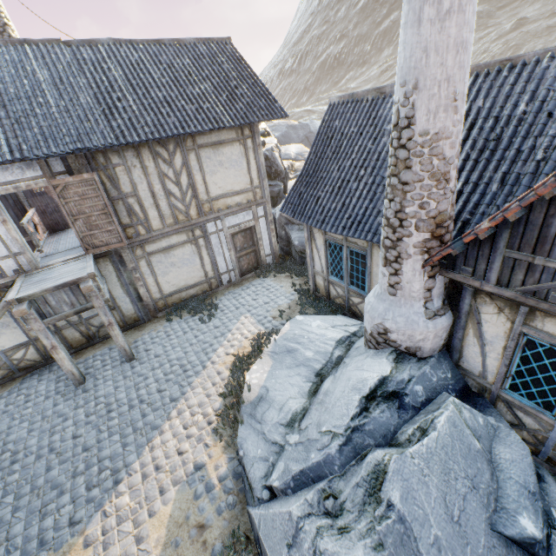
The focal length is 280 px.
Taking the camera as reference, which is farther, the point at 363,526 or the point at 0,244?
the point at 0,244

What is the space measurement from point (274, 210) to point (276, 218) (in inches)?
32.7

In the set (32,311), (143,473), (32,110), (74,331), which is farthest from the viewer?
(74,331)

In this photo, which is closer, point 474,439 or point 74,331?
point 474,439

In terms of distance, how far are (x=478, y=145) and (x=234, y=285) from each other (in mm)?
9106

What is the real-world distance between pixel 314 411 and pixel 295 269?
728cm

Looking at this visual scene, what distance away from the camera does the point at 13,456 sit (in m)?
6.39

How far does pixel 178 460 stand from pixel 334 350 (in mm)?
4237

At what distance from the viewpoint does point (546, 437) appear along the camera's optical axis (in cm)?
452

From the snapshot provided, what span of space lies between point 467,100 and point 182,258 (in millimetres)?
9189

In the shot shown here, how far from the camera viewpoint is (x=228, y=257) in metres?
11.3

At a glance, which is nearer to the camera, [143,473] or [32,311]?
[143,473]

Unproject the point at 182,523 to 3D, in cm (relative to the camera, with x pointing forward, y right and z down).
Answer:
(480, -164, 424)

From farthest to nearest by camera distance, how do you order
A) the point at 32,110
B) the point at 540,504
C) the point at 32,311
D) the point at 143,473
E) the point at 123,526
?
the point at 32,110
the point at 32,311
the point at 143,473
the point at 123,526
the point at 540,504

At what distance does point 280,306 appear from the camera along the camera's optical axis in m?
9.98

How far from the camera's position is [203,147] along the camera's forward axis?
9398mm

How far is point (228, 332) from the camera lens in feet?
30.0

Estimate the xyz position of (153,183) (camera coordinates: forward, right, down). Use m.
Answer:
(8.95, -4.01, -3.04)

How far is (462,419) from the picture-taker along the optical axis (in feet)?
14.4

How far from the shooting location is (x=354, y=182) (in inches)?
286

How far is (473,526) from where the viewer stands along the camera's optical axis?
137 inches

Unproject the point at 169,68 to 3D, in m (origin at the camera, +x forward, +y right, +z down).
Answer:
(9.55, -3.72, -7.21)

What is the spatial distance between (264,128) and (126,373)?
15449 millimetres
